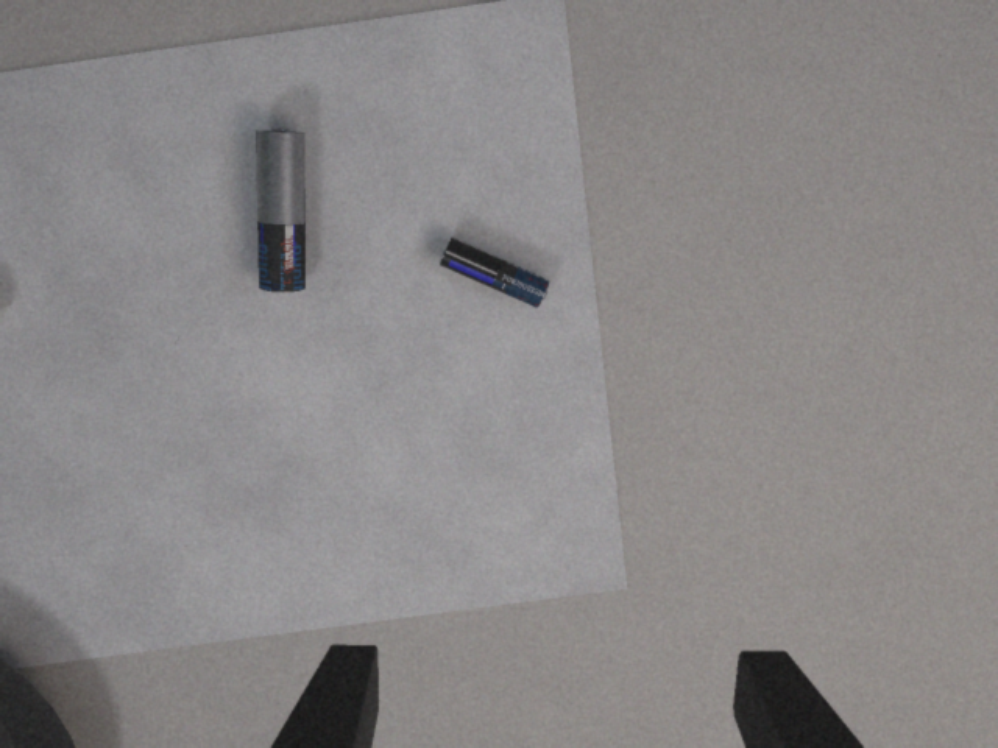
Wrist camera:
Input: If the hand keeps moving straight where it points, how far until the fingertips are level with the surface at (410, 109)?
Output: roughly 312 millimetres
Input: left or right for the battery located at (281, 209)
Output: left
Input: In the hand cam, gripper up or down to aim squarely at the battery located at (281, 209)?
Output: up
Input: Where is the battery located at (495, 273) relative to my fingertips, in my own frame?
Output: 10 millimetres left / 4 millimetres up / 298 millimetres forward
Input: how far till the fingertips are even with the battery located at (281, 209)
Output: roughly 290 millimetres
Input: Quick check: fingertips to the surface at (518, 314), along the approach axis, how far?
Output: roughly 312 millimetres
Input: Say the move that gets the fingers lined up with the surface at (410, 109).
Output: 47 millimetres left / 75 millimetres up
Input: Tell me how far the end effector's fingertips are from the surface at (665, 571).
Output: roughly 360 millimetres
